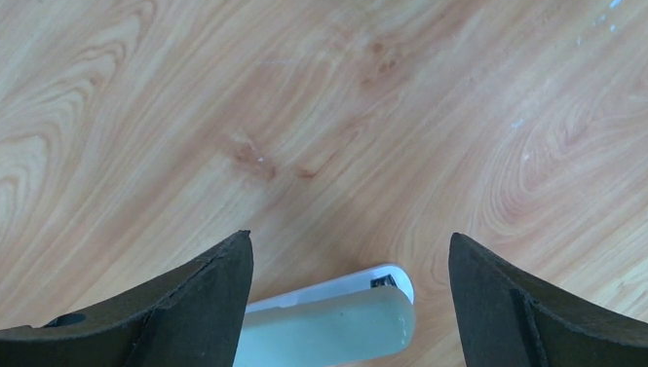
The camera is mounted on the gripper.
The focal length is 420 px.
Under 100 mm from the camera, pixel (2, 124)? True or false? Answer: false
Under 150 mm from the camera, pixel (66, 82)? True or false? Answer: false
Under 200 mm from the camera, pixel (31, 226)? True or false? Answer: false
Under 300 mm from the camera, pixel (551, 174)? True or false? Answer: true
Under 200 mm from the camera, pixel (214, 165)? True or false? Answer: false
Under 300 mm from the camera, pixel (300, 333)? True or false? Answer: true
